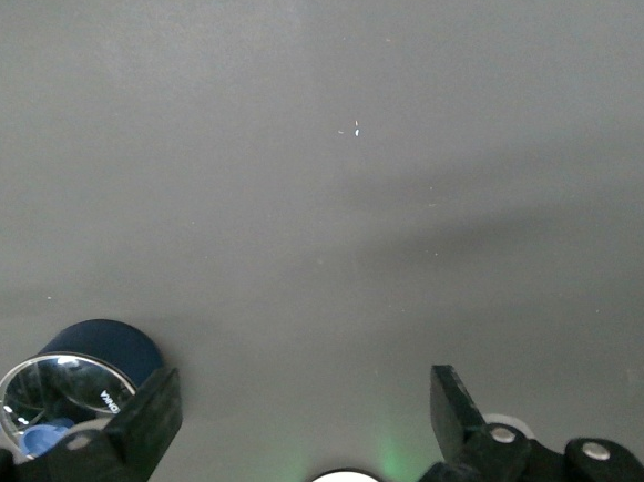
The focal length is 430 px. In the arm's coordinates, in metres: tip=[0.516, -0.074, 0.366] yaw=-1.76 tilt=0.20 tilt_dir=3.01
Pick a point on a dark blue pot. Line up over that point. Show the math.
Dark blue pot: pixel (85, 366)
Spot straight below the gripper: (321, 195)
Gap right in the picture ≈ -0.274 m
Gap up in the picture ≈ -0.176 m
Picture right, in the arm's axes = (cos(yaw), sin(yaw)) = (cos(-1.76), sin(-1.76)) = (-0.188, -0.982)
Picture up, in the arm's axes = (-sin(yaw), cos(yaw)) = (0.982, -0.188)
Move = gap right × picture right + gap up × picture up = -0.274 × (-0.188, -0.982) + (-0.176) × (0.982, -0.188) = (-0.121, 0.302) m
Target = tip + move = (0.516, -0.074) + (-0.121, 0.302) = (0.395, 0.228) m
Distance to move = √((-0.121)² + 0.302²) = 0.325 m
Lined up before moving (within 0.02 m)? 0.325 ≥ 0.02, so no
